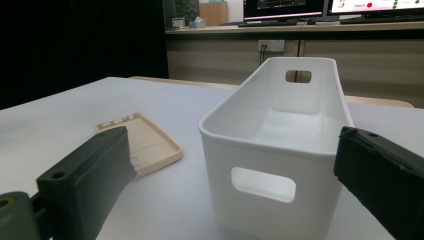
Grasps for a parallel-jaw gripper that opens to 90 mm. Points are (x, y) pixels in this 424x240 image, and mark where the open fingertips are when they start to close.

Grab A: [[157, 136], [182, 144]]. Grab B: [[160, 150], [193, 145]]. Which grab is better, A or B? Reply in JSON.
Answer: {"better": "B", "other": "slips"}

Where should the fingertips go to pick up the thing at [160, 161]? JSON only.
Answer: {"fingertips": [[151, 136], [171, 131]]}

